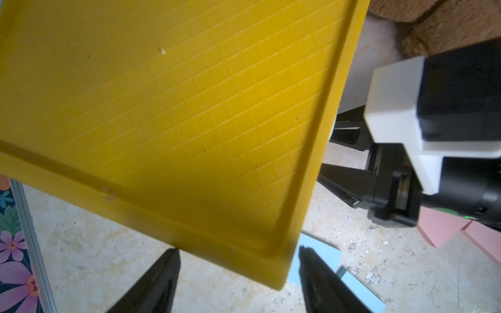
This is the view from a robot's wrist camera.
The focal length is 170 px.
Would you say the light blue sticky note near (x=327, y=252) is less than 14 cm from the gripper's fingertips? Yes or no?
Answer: no
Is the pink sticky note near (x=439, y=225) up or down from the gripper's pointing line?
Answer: For pointing at the pink sticky note near (x=439, y=225), the required vertical shift in the gripper's own frame is down.
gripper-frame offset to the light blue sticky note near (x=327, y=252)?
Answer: Shift 14.4 cm right, 17.7 cm down and 13.1 cm forward.
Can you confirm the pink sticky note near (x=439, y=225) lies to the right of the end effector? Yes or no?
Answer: yes
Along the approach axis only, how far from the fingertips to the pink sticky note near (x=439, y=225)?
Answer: Estimated 14.8 cm.
